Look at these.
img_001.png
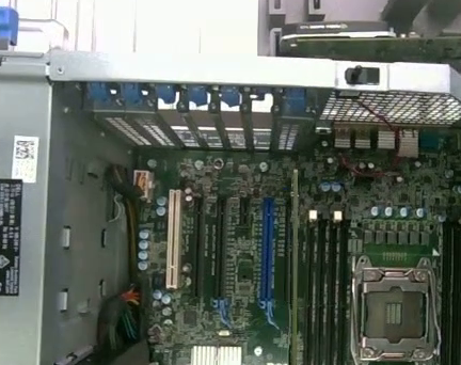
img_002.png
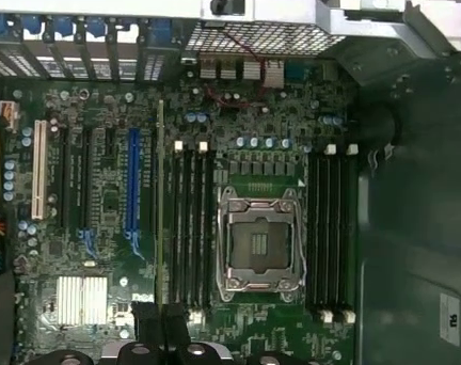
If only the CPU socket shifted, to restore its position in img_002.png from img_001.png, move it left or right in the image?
left

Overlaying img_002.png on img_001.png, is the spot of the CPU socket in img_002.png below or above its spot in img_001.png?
above

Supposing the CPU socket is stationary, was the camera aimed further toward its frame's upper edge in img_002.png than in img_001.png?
no

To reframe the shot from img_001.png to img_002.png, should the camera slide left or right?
right

